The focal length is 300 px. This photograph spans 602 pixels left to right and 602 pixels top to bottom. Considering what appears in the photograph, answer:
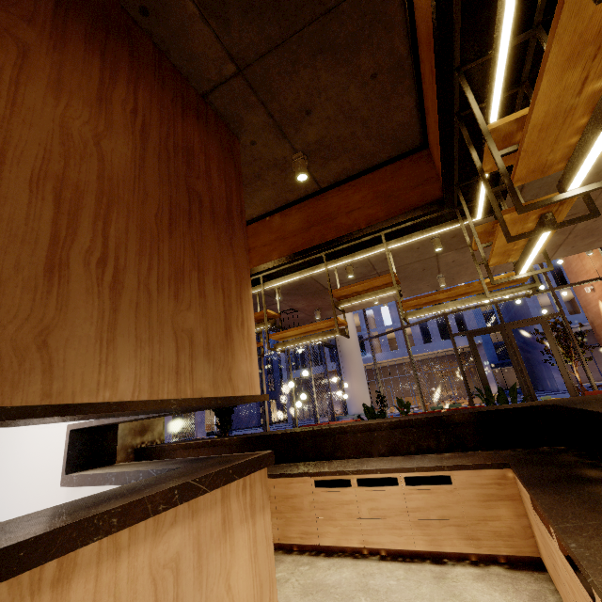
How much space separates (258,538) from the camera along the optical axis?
215 cm

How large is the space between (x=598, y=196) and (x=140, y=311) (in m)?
8.21

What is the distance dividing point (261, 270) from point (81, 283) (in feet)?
10.9

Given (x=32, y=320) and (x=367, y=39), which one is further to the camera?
(x=367, y=39)

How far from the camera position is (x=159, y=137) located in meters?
2.32

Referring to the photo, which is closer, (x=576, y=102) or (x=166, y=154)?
(x=576, y=102)

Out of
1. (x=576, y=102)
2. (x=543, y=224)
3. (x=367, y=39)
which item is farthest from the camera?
(x=367, y=39)

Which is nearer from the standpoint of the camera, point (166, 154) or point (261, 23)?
point (166, 154)

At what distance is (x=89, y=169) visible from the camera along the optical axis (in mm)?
1714

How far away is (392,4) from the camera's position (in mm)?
2557

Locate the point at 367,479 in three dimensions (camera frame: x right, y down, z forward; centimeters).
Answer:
(70, 188, 318)

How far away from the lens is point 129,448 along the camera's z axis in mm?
5461

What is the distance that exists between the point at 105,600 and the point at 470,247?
4.08 m

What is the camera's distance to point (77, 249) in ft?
5.03

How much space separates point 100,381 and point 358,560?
3.11 metres

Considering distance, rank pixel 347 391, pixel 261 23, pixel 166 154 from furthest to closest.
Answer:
pixel 347 391 → pixel 261 23 → pixel 166 154

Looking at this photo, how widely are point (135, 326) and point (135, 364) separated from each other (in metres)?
0.21

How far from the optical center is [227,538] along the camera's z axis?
6.24 ft

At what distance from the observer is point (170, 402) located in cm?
173

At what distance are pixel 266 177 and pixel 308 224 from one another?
0.91 metres

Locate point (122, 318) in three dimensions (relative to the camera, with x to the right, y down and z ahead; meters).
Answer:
(-0.98, 0.10, 1.66)

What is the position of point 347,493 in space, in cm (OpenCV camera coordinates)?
(50, 206, 323)

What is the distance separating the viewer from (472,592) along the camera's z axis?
2.32 meters
